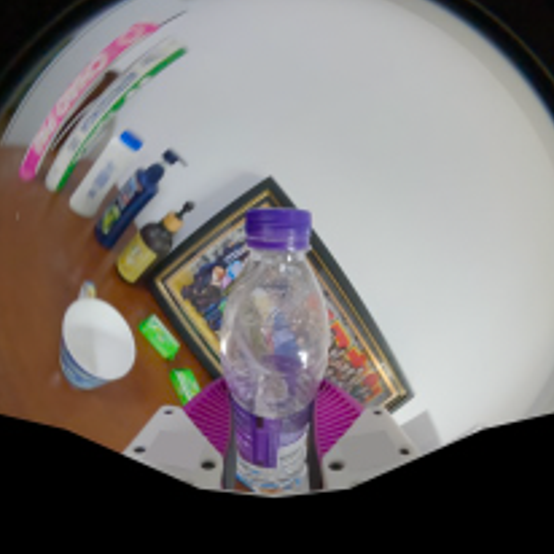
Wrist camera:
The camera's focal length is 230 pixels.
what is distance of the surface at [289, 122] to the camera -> Roughly 470 mm.
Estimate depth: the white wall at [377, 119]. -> 443 mm, roughly.
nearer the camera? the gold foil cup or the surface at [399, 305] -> I don't see any gold foil cup in this image.
